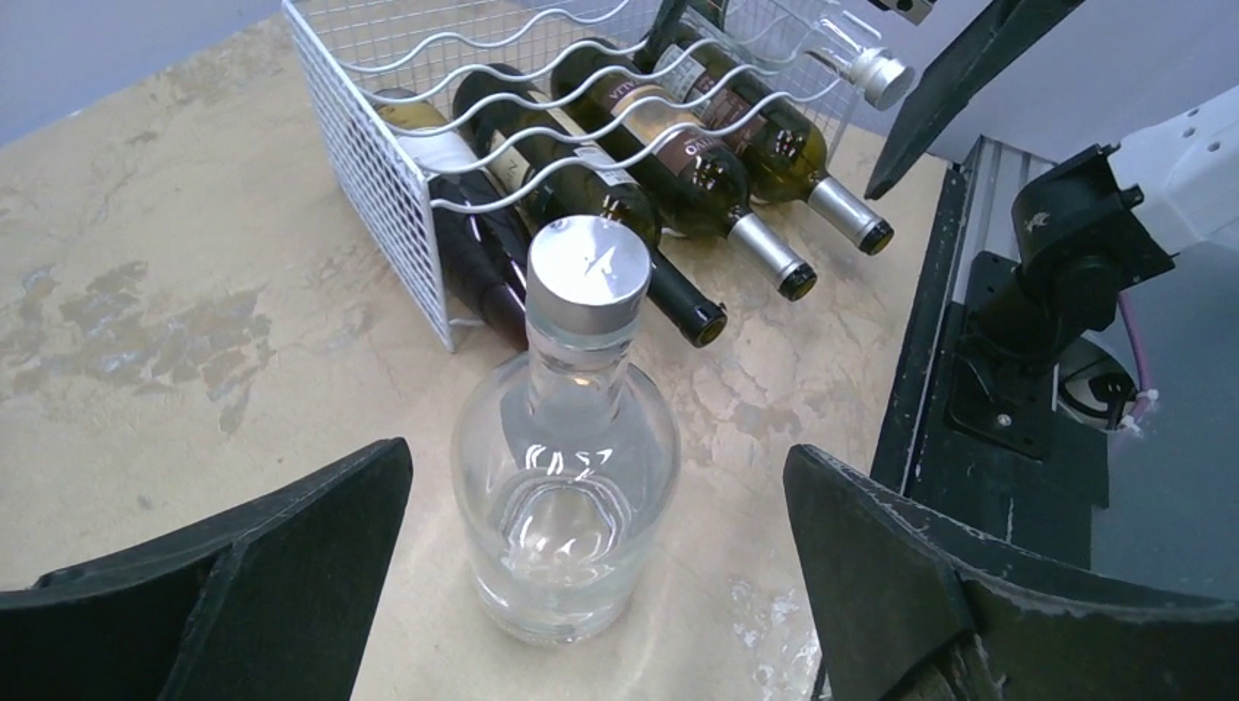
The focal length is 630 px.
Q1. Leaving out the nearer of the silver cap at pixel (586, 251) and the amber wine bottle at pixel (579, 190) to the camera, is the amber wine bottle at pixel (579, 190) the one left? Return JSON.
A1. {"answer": "yes"}

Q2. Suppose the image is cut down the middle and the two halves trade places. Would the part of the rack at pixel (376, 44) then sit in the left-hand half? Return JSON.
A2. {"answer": "no"}

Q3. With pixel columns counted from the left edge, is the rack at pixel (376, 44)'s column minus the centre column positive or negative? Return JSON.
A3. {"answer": "negative"}

